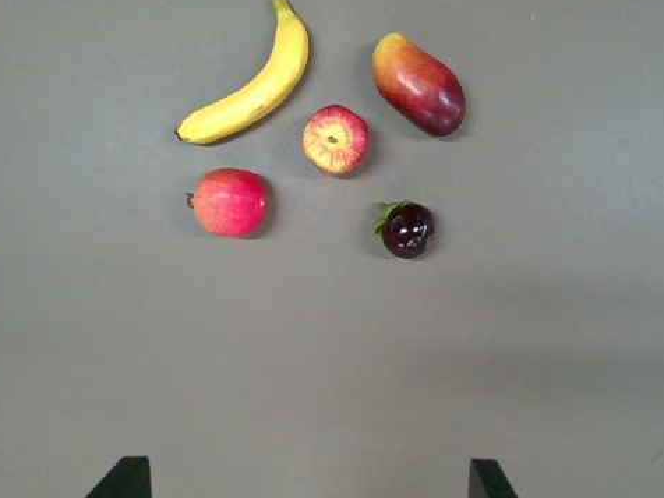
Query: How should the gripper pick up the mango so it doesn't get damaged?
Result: Grip it gently around the middle
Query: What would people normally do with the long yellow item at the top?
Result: Peel it and eat it
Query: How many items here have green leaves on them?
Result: One
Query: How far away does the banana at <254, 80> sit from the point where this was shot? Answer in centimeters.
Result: Relative to the camera, the banana at <254, 80> sits at a depth of 60.0cm.
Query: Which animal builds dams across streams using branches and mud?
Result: The beaver
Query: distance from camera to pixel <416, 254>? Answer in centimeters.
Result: The distance between the lens and pixel <416, 254> is 59.0cm.
